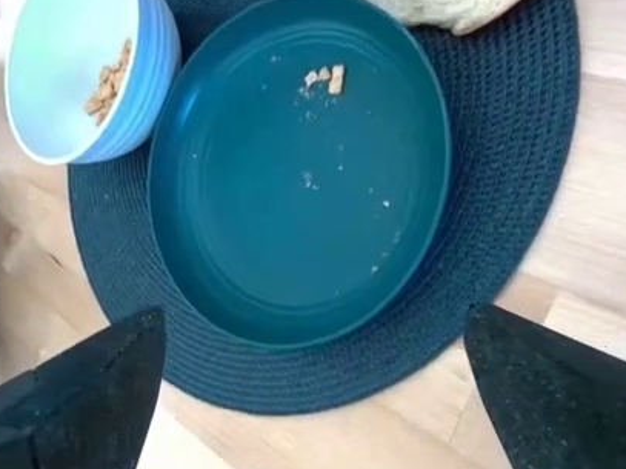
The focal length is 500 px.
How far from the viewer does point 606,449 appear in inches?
2.88

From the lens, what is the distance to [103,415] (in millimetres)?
71

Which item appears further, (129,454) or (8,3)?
(8,3)

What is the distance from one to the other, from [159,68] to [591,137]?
0.804ft

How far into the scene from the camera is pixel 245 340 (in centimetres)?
28.4

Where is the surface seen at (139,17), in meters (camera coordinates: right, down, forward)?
(-0.104, -0.129, 0.290)

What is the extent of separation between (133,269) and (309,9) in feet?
0.759

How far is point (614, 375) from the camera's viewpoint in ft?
0.238

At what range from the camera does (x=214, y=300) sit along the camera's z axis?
0.315 m

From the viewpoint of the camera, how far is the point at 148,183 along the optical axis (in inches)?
12.90

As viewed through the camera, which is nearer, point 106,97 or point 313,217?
point 313,217

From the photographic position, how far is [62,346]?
1.421 feet

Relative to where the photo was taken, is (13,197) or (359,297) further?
(13,197)

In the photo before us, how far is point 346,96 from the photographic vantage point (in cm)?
29.0

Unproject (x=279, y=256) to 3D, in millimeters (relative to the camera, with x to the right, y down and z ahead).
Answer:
(-21, 13, 308)

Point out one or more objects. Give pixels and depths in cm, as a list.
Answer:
- teal plate [296,168]: 30.5 cm

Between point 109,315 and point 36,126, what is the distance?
0.159 metres

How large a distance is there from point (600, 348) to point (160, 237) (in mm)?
251
